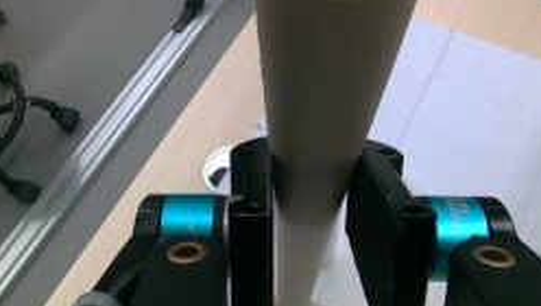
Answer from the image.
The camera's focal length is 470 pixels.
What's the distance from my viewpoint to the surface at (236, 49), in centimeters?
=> About 54.3 centimeters.
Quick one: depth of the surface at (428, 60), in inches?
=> The camera is 19.5 inches from the surface at (428, 60).
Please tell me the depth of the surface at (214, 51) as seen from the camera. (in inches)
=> It's roughly 53.7 inches from the lens.
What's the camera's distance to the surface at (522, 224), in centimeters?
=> Roughly 40.9 centimeters.
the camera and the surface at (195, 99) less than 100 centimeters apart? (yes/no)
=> Yes
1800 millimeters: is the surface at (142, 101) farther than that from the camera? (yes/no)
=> No
